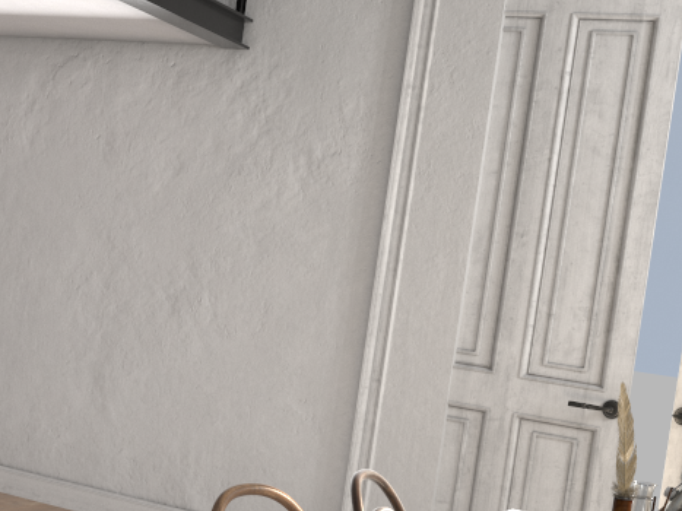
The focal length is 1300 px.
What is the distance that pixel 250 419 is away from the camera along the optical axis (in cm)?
628

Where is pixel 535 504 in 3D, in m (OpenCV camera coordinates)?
(0.85, 1.10, 5.74)

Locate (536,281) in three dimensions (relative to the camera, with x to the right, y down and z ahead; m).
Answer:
(0.86, 0.12, 5.81)

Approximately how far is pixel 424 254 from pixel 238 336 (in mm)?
1029

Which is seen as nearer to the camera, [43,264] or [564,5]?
[564,5]

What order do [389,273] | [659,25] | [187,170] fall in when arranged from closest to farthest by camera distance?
[659,25] < [389,273] < [187,170]

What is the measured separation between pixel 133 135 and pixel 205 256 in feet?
2.54

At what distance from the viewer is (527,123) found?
232 inches

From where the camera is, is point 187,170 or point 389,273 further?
point 187,170

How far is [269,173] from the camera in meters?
6.35

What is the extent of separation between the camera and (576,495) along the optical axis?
223 inches

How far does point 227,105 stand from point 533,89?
154 cm

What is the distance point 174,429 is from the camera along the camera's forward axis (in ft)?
21.1

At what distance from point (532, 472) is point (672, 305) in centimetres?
4184

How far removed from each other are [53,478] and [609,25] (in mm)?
3570

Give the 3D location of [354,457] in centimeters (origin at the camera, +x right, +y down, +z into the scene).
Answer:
(6, 94, 602)

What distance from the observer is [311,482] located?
613 cm

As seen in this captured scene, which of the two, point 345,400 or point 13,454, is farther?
point 13,454

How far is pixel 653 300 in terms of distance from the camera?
46368 millimetres

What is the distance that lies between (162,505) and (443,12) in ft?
9.04

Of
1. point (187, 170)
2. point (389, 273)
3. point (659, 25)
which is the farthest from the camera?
point (187, 170)

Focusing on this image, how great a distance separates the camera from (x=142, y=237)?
6612mm

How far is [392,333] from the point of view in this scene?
603 centimetres
